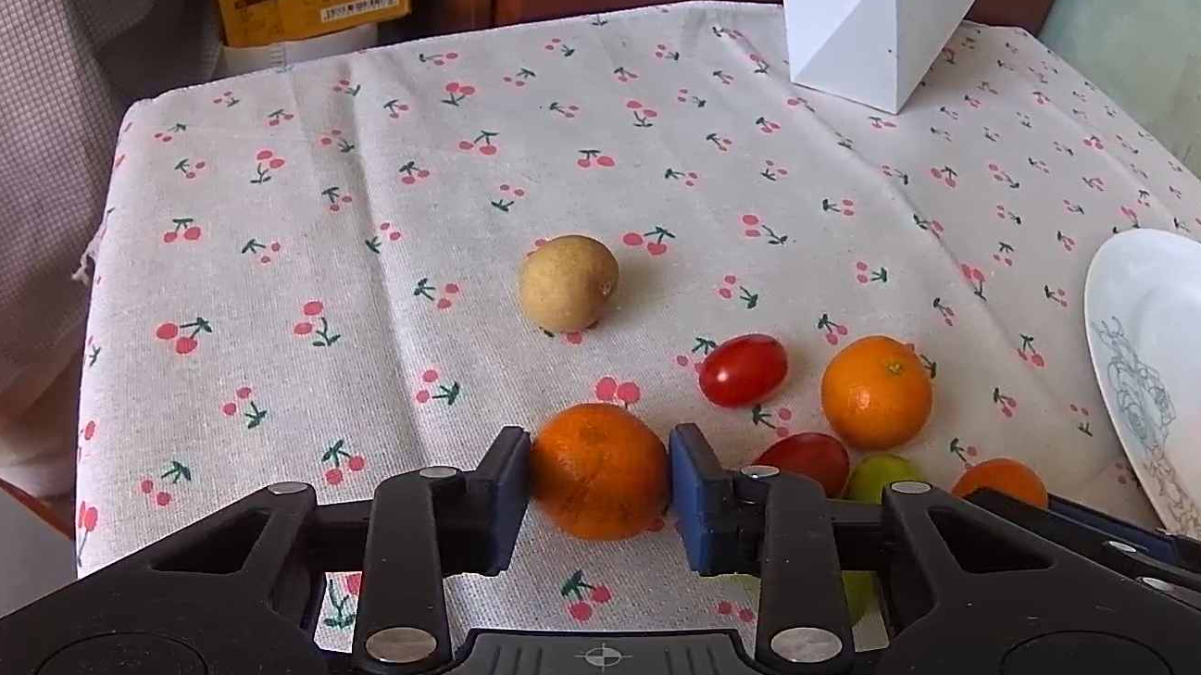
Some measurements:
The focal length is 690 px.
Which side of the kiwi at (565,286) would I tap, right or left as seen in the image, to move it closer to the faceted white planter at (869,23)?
Left.
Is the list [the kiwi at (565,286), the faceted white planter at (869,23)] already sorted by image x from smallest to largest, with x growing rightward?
Yes.
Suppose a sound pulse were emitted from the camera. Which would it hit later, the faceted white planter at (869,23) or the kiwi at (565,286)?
The faceted white planter.
